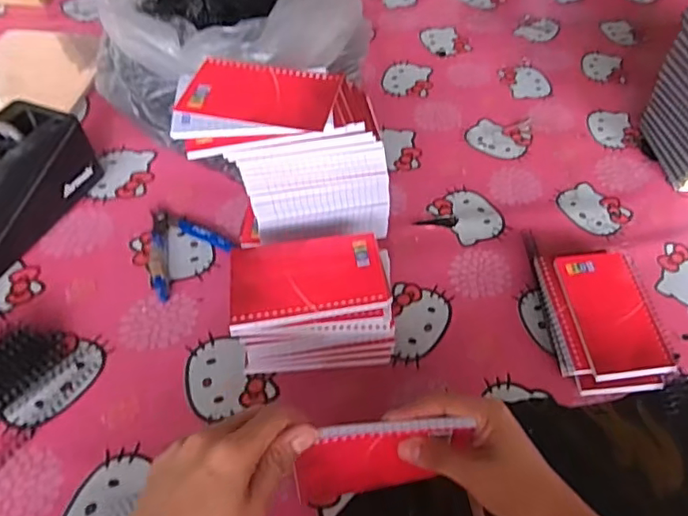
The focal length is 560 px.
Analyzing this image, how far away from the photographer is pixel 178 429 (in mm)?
520

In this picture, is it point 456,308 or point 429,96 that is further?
point 429,96

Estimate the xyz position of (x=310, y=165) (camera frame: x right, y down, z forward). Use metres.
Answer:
(-0.029, -0.088, 0.529)

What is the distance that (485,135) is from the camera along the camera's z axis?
72.6 centimetres

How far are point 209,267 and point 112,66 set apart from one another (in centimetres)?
26.1

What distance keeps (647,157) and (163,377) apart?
62.7 centimetres

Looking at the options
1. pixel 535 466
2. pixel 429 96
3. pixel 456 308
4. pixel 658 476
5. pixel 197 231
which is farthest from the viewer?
pixel 429 96

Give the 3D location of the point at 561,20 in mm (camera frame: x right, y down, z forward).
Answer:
(382, -419, 902)

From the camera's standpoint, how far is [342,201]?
0.567m

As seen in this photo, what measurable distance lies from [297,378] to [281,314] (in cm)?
8.1

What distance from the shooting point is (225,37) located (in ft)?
1.860

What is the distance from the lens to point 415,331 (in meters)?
0.560

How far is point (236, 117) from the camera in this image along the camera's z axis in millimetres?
492

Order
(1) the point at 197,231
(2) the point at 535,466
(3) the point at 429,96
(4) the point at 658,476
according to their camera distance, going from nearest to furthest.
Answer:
(2) the point at 535,466, (4) the point at 658,476, (1) the point at 197,231, (3) the point at 429,96

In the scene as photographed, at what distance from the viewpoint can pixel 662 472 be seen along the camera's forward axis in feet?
1.538

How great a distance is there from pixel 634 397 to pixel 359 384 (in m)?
0.258

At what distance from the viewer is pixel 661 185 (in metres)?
0.666

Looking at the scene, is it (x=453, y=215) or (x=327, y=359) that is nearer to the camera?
(x=327, y=359)

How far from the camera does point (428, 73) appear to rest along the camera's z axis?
2.670ft

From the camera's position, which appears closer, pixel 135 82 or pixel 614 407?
pixel 614 407

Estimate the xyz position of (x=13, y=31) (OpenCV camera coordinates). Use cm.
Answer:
(-49.0, -34.8, 91.0)

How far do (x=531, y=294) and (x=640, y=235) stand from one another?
16.9cm

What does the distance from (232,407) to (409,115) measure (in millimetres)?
437
